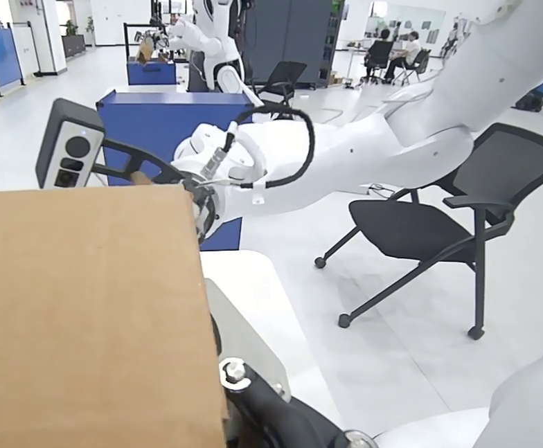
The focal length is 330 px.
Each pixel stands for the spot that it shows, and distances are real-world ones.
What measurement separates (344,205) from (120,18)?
6.599 meters

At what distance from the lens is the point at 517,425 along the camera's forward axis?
32.6cm

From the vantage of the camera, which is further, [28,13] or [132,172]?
[28,13]

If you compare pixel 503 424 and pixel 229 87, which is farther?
pixel 229 87

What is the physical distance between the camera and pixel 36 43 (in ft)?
19.940

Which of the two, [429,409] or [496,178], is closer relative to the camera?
[429,409]

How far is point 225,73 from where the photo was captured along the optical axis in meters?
2.329

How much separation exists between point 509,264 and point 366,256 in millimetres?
912

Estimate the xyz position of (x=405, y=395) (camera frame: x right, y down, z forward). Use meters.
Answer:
(0.498, 0.624, 1.242)

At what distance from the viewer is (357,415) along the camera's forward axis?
112.9 cm

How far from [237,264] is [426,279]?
1.576m

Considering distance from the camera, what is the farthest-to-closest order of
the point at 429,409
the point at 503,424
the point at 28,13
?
the point at 28,13 > the point at 429,409 > the point at 503,424

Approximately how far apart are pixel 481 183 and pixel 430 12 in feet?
22.238

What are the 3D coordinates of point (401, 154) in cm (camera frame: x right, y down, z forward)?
(14.6, -7.8, 43.6)

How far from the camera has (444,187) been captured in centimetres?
169.0

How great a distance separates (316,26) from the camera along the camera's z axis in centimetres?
612.9

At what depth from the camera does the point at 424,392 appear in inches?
49.82

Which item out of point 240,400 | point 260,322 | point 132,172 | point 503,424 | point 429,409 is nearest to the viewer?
point 240,400

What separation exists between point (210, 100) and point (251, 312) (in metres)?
1.137

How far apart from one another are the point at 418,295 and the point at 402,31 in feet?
21.636

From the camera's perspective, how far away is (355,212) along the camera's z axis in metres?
1.566

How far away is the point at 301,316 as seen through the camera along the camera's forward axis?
1.508m

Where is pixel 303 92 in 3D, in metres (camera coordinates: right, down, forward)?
(0.488, -2.175, 6.201)
